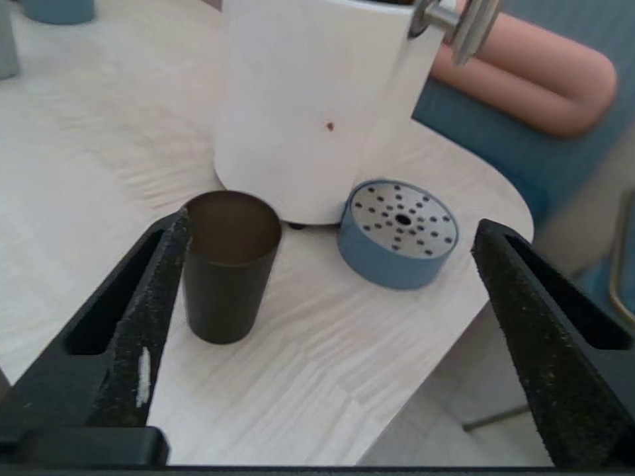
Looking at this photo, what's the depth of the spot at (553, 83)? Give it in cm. About 115.2 cm
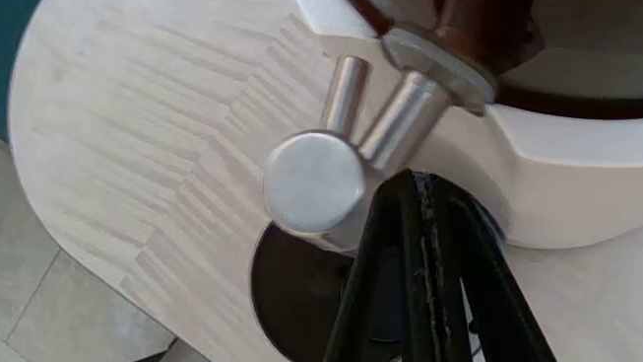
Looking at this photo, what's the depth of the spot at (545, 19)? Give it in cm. About 13.6 cm
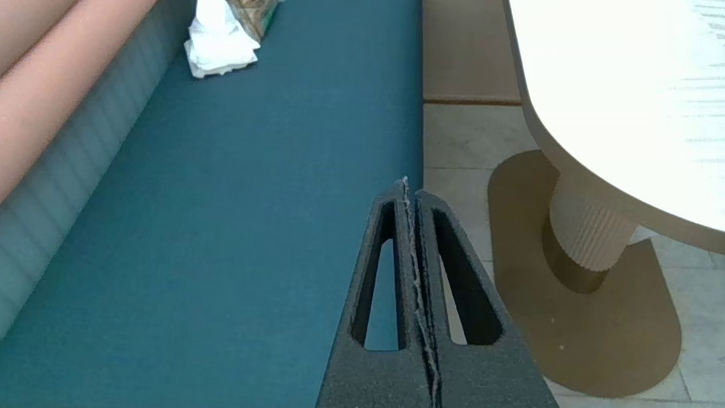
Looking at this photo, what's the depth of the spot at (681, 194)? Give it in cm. About 33.8 cm
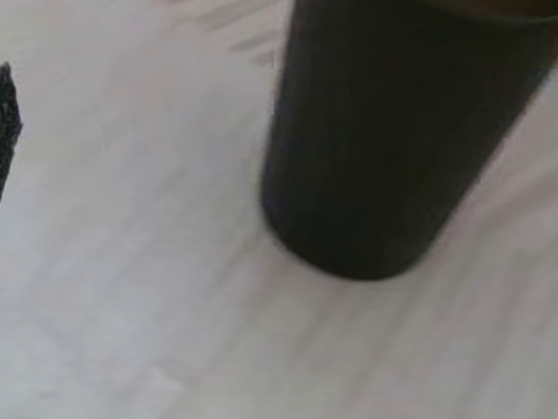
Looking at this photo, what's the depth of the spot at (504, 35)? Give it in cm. About 22.2 cm
